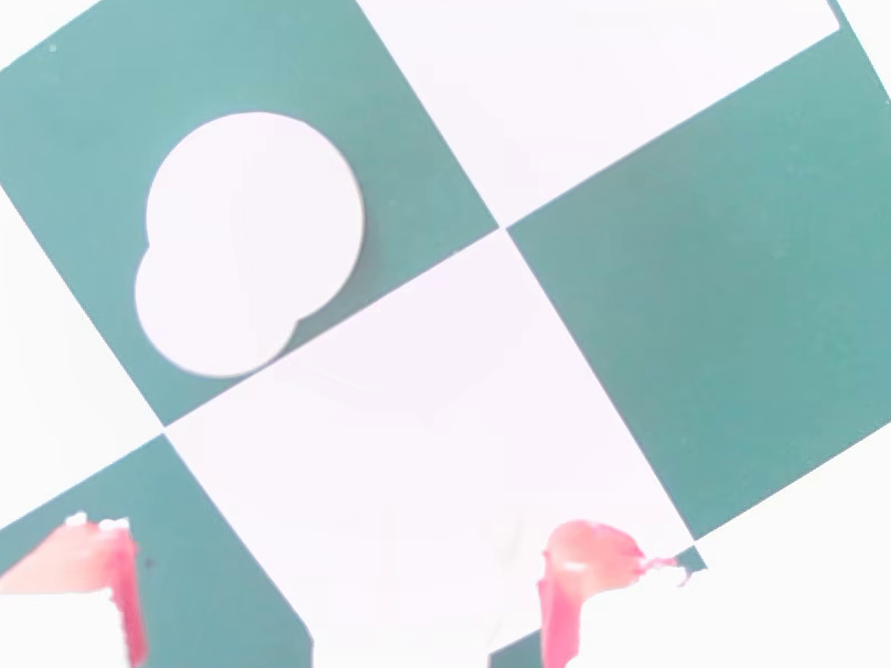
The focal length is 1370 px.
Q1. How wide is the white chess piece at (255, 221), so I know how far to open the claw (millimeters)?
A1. approximately 24 mm

